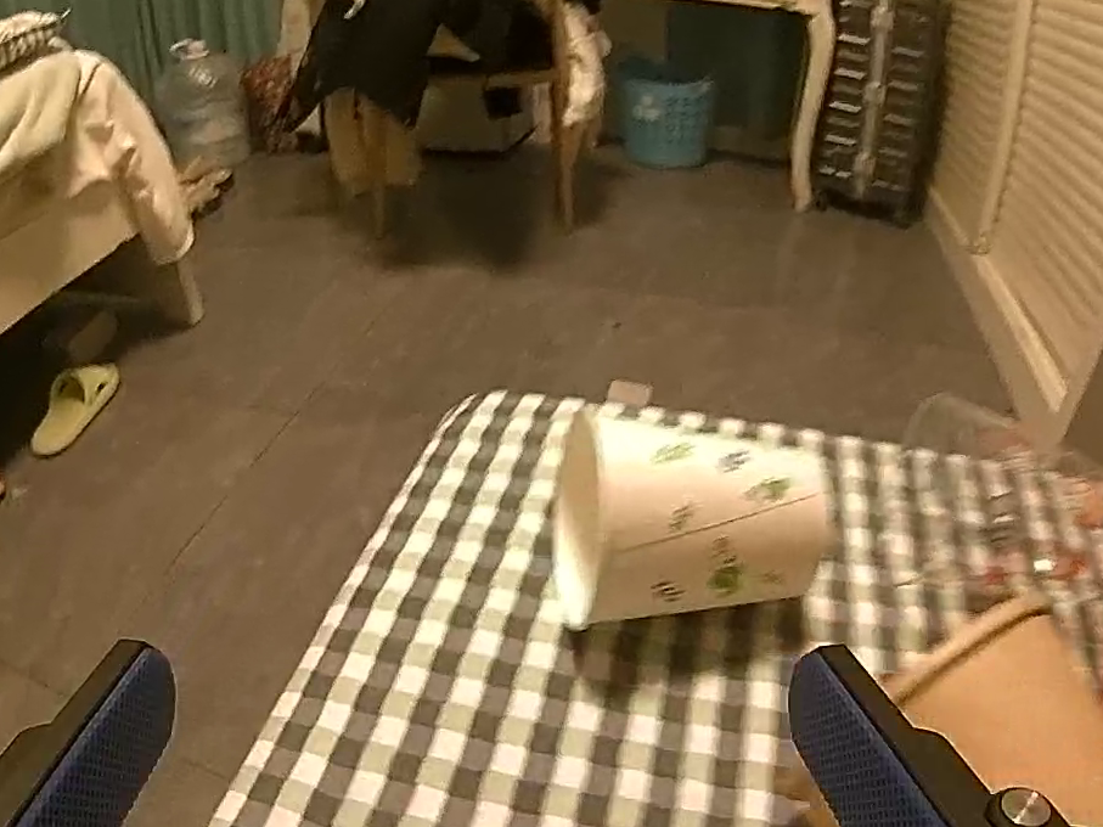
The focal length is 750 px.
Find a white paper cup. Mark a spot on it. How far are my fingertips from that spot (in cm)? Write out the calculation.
Where the fingertips would meet: at (478, 632), depth ≈ 13.1 cm
White paper cup: at (667, 517), depth ≈ 21.4 cm
Ahead = object depth - fingertip depth = 21.4 - 13.1 = 8.3 cm
Right of the fingertips ≈ 5.5 cm
Down from the fingertips ≈ -1.1 cm
Total distance = sqrt(ahead^2 + right^2 + down^2) = sqrt(8.3^2 + 5.5^2 + (-1.1)^2) = 10.0 cm
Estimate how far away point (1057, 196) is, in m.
1.075
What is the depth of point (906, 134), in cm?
170.4
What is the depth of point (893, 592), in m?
0.251
